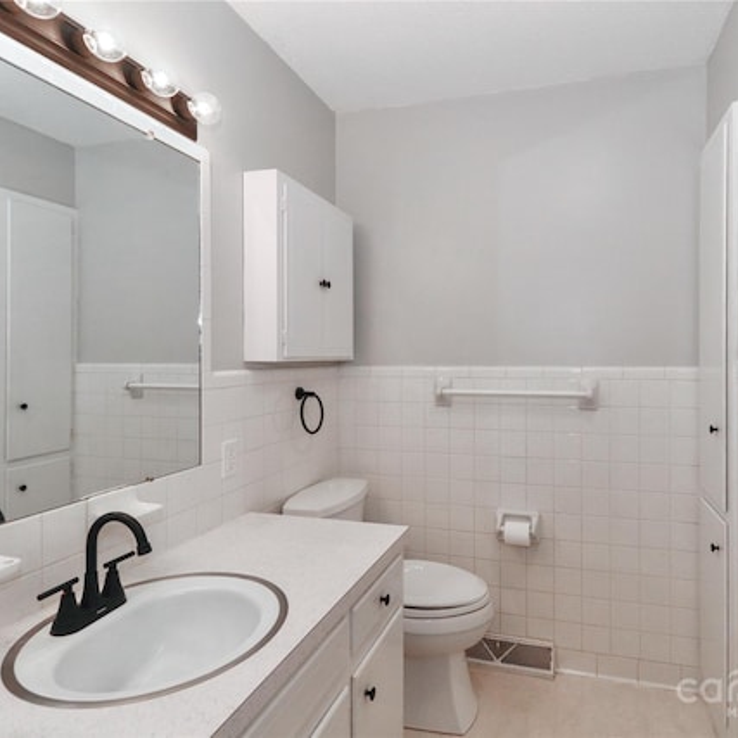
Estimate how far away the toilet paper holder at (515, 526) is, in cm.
217.4
